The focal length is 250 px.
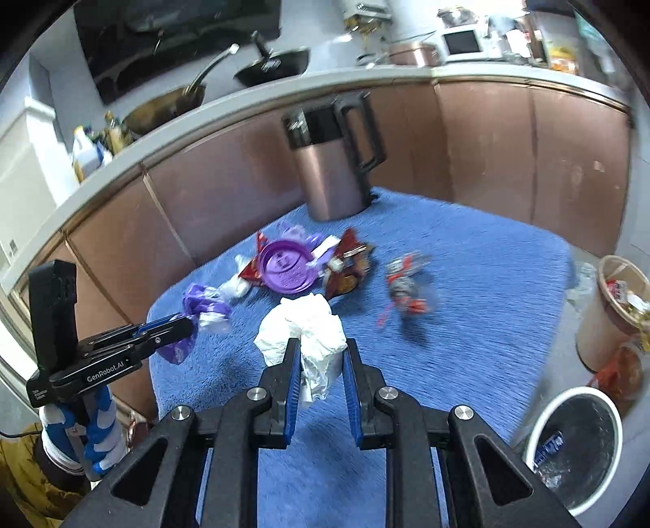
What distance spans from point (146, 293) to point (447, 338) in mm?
656

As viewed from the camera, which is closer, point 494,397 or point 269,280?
point 494,397

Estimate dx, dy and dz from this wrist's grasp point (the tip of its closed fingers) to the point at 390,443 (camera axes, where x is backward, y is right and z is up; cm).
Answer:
(6.8, 2.0, -1.2)

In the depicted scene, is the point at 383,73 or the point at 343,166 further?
the point at 383,73

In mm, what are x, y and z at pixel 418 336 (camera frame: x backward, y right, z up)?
(-240, 101, -55)

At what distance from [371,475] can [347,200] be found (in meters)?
0.461

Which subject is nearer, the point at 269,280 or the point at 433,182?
the point at 269,280

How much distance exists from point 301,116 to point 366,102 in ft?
0.407

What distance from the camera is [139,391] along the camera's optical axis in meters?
0.584

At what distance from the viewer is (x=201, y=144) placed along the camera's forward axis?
47.6 cm

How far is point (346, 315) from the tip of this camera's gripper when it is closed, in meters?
0.169

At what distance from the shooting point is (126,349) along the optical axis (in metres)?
0.136

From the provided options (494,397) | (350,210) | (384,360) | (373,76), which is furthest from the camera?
(373,76)

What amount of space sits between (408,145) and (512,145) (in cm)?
46.7

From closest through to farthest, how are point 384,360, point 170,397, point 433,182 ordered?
1. point 384,360
2. point 170,397
3. point 433,182

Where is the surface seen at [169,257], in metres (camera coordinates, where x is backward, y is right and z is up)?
(-0.541, -0.376, 0.063)

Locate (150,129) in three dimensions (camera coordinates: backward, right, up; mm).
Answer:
(-572, -563, 508)

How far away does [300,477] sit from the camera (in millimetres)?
163

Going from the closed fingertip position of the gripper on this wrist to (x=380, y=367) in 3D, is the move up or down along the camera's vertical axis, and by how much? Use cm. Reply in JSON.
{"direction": "down", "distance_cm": 4.6}

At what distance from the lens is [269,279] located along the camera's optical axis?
13.92 inches

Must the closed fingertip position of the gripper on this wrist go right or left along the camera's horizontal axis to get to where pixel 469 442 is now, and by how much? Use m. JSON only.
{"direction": "right", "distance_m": 0.040}

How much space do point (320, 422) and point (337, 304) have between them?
0.500 ft

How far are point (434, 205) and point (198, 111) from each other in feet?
1.835

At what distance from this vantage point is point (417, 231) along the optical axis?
0.387 meters

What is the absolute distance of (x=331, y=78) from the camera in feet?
1.803

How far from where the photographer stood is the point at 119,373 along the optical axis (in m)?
0.125

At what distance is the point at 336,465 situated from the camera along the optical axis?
6.48 inches
